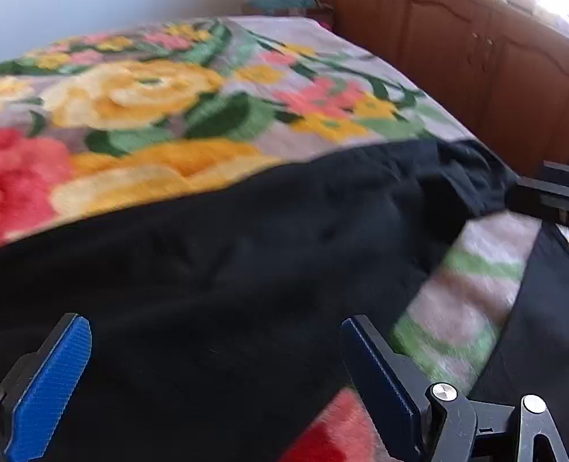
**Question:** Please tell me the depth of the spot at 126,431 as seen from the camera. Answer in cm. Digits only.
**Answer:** 16

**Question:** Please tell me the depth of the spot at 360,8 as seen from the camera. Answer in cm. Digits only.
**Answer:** 118

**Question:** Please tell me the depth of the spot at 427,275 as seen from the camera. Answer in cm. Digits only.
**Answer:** 27

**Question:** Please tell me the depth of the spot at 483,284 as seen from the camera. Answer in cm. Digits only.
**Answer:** 27

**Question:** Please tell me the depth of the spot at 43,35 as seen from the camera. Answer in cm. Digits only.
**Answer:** 98

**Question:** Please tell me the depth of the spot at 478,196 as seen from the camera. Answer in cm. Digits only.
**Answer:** 36

